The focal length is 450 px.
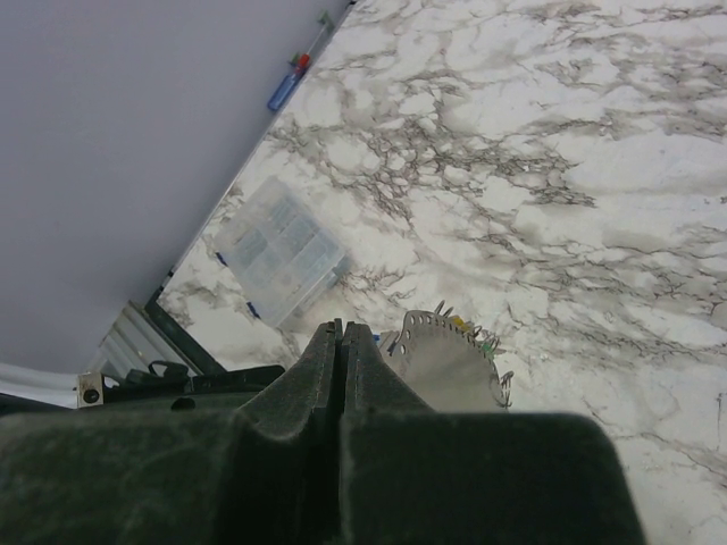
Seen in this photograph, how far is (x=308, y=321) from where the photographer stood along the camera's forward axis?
57.1 centimetres

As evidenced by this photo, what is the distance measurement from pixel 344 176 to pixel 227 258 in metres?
0.204

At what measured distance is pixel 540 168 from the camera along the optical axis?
49.6 cm

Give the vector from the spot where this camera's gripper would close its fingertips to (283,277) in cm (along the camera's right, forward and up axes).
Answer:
(-10.3, 43.1, 1.7)

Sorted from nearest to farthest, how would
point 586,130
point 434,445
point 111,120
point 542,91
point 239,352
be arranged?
point 434,445, point 586,130, point 542,91, point 239,352, point 111,120

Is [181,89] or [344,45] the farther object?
[344,45]

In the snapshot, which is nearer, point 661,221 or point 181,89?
point 661,221

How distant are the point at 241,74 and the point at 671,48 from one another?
62.9 centimetres

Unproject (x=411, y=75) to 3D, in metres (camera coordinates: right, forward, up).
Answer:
(0.066, 0.656, 0.296)

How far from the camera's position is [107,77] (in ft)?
2.057

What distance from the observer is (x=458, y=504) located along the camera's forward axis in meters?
0.029

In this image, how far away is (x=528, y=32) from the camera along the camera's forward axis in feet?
1.904

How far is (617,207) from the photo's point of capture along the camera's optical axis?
1.440 ft

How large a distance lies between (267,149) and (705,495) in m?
0.711

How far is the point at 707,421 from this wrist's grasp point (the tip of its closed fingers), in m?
0.346

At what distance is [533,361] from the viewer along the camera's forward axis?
0.422 meters

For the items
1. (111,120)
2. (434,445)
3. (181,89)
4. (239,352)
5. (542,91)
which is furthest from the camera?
(181,89)

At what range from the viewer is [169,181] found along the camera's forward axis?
2.452 ft

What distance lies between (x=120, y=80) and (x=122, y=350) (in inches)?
16.64

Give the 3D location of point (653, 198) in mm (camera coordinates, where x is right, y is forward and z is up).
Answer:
(277, 426, 75)

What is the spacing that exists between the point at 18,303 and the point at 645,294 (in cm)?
81.2

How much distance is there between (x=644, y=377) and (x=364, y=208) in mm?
373

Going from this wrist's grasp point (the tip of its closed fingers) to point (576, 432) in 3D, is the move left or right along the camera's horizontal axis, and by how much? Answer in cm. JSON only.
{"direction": "right", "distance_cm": 2.1}

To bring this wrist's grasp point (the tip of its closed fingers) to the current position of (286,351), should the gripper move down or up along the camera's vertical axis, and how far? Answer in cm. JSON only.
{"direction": "down", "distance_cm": 7.7}

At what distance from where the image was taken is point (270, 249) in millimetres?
612

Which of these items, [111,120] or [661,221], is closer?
[661,221]

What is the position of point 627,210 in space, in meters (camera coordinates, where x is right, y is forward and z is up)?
(0.255, 0.433, 0.064)
